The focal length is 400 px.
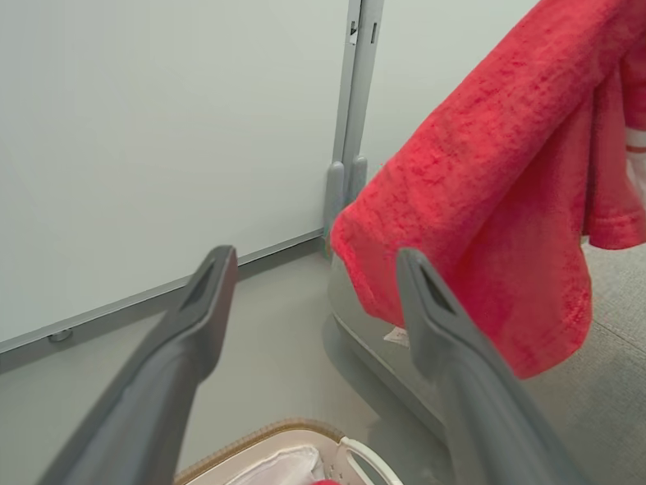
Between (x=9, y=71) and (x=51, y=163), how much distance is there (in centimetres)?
12.1

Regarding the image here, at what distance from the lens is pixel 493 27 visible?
975 millimetres

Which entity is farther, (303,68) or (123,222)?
(303,68)

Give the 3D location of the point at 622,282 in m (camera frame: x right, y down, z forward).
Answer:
(0.287, 0.038, 0.386)

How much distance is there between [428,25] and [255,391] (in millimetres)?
793

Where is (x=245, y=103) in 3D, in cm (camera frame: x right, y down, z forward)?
(-12.7, -23.1, 64.7)

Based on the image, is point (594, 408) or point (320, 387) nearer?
point (594, 408)

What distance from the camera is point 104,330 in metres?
0.706

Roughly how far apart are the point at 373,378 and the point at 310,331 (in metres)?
0.146

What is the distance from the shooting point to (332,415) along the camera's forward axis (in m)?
0.622

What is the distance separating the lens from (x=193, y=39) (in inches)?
21.46

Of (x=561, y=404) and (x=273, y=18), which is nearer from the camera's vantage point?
(x=561, y=404)

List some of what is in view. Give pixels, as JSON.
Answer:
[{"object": "hanging garment", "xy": [501, 202]}]

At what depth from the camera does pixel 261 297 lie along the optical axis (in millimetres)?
821

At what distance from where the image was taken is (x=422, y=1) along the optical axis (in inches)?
30.82

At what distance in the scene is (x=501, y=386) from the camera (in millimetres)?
70

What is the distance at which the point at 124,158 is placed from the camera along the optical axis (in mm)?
563

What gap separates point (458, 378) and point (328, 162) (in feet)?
2.600
